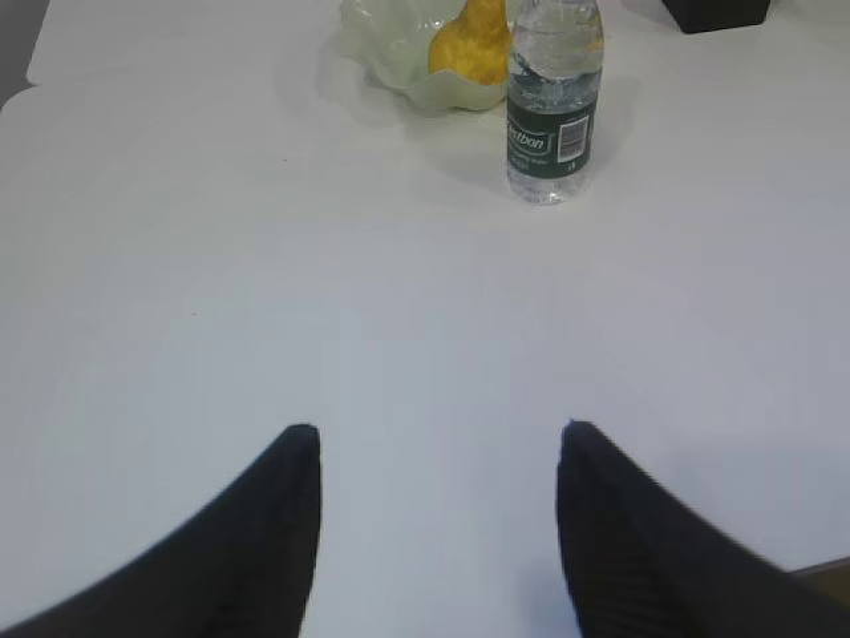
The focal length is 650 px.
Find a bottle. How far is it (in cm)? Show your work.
Location: (553, 101)
Edges: (508, 100), (597, 103)
Size in pixels = √((597 − 508)² + (103 − 100)²) = 89 px
Physical size ≈ 5.6 cm
Distance = focal length × physical size / size in pixels = 650 × 5.6 / 89 = 40.9 cm
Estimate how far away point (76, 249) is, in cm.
49.6
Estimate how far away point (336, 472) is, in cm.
36.3
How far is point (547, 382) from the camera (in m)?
0.386
